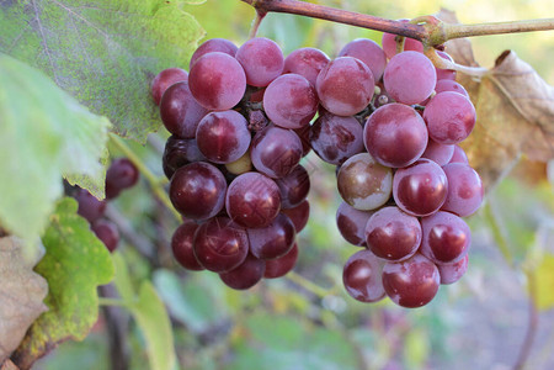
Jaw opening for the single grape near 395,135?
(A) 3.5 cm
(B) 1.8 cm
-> B
